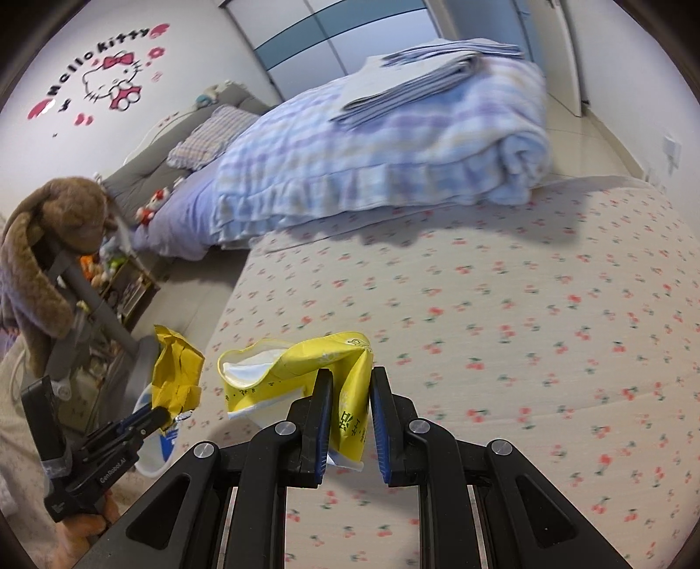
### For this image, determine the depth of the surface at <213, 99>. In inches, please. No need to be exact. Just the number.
56

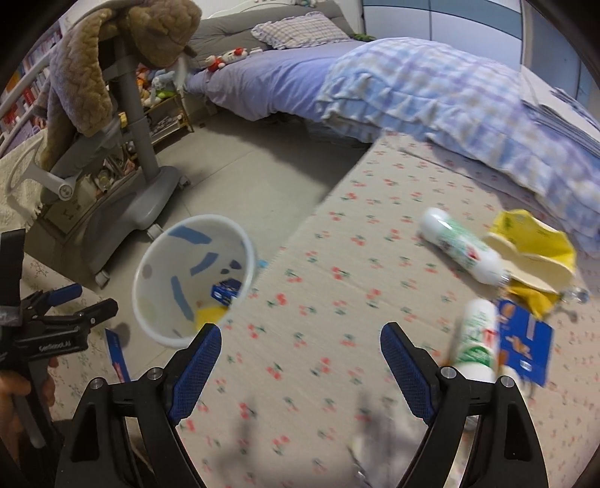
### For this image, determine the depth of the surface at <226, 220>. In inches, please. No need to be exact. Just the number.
12

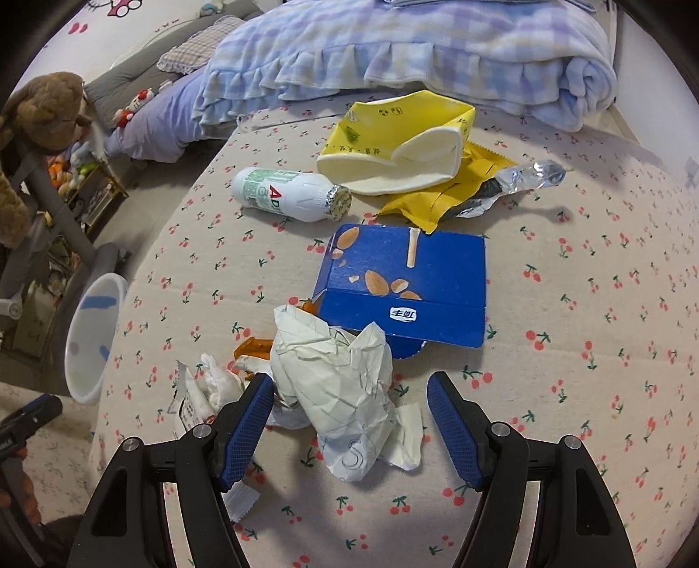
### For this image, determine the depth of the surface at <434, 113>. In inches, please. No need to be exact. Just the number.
5

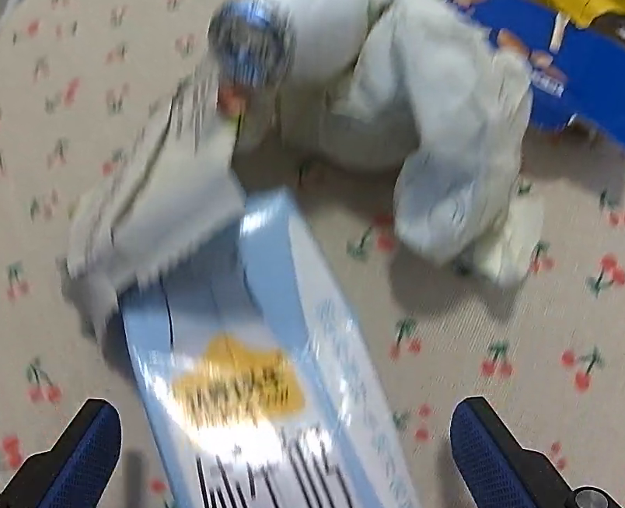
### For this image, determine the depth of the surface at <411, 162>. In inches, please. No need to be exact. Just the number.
5

